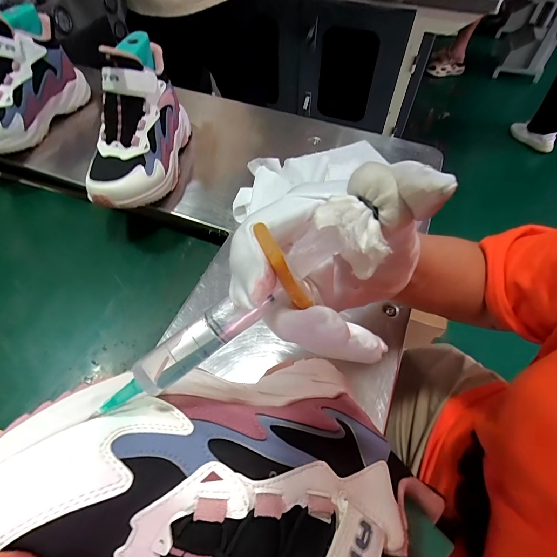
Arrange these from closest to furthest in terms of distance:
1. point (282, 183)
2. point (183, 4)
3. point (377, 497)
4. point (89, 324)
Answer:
point (377, 497), point (89, 324), point (282, 183), point (183, 4)

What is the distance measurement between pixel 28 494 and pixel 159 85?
472 mm

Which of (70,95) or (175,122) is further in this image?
(70,95)

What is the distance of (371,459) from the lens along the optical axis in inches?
7.49

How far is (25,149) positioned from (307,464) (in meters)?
0.62

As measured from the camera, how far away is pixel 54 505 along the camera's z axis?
0.370ft

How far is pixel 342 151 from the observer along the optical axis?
0.48 m

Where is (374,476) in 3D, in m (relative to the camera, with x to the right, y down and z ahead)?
(0.052, 0.108, 0.178)

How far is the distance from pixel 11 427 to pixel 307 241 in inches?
5.27

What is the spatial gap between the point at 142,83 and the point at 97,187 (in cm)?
14.5

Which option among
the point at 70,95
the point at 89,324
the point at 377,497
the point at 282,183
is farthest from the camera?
the point at 70,95

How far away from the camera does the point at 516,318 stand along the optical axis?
28.9 centimetres

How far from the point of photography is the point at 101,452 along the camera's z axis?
0.12 m

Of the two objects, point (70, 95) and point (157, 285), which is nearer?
point (157, 285)

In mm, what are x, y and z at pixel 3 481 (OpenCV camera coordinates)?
(-95, 70, 113)

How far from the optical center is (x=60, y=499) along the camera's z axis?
0.11m

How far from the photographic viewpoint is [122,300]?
410mm

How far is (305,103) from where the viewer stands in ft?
5.22

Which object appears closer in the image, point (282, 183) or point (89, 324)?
point (89, 324)

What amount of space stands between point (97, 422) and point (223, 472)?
56 mm

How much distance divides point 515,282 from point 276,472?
0.801 feet

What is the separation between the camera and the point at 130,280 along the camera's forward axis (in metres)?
0.43

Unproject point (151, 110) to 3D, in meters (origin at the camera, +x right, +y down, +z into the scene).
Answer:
(-0.166, -0.221, 0.431)
